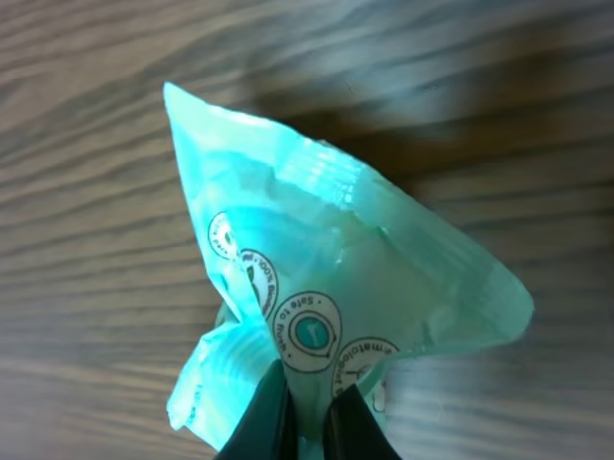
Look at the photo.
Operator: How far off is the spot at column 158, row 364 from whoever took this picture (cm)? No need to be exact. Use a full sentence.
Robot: The spot at column 158, row 364 lies at roughly 18 cm from the camera.
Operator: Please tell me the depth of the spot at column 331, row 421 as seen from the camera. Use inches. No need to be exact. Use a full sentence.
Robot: Looking through the camera, the spot at column 331, row 421 is about 3 in away.
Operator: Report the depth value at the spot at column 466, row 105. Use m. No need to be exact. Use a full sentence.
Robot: From the lens, the spot at column 466, row 105 is about 0.10 m away.
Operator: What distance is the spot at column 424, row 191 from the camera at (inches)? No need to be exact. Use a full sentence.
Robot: From where the picture was taken, the spot at column 424, row 191 is about 5 in away.
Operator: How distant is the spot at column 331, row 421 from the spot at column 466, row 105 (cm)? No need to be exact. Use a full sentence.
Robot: From the spot at column 466, row 105 to the spot at column 331, row 421 it is 8 cm.
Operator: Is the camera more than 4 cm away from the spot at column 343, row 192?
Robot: yes
